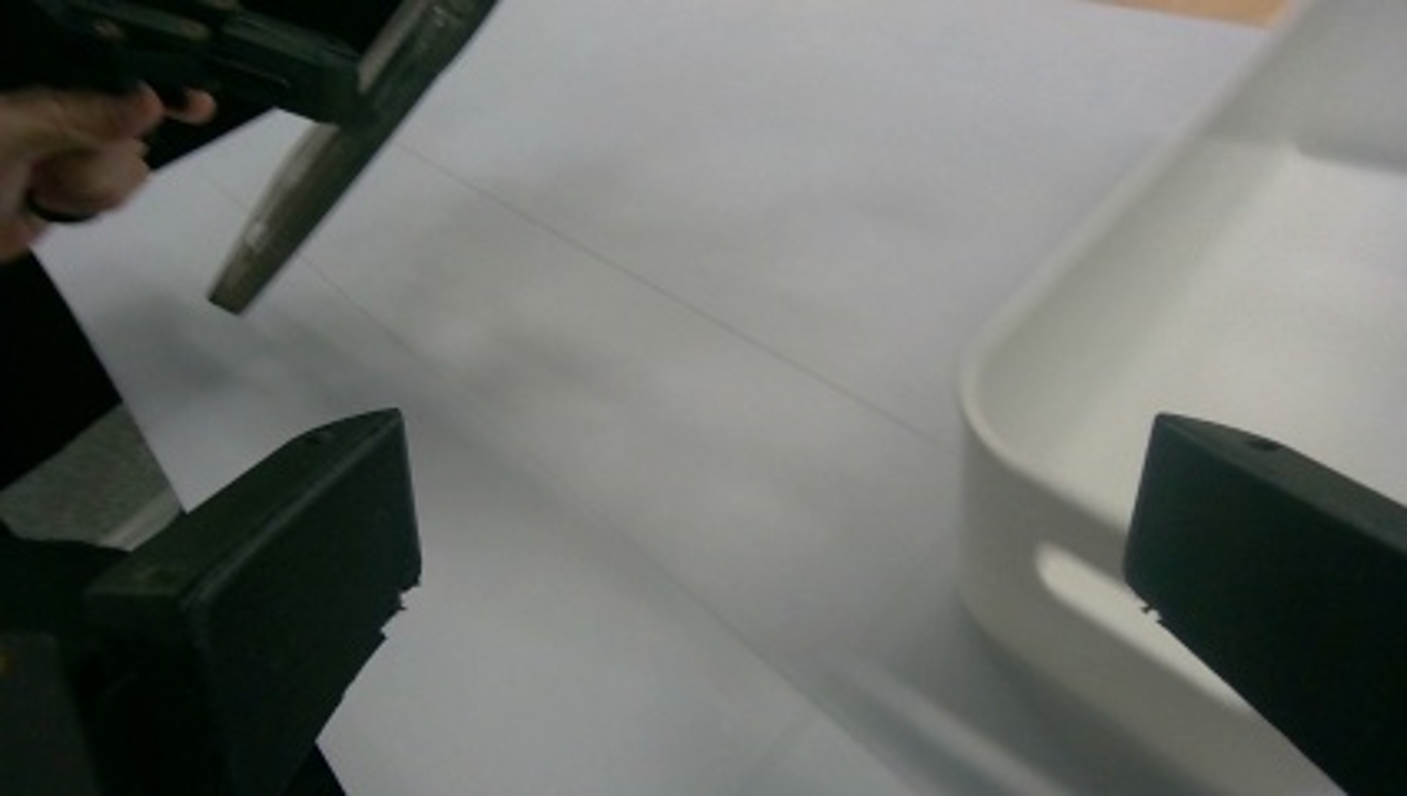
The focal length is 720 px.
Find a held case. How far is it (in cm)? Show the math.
Position in the image: (336, 150)
Edge pixels: (319, 123), (365, 161)
Size in pixels = √((365 − 319)² + (161 − 123)²) = 60 px
True size ≈ 2.1 cm
Depth = focal length × true size ÷ size in pixels = 720 × 2.1 ÷ 60 = 25.2 cm
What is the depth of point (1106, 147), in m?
0.324
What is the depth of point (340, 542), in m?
0.072
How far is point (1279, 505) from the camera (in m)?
0.071
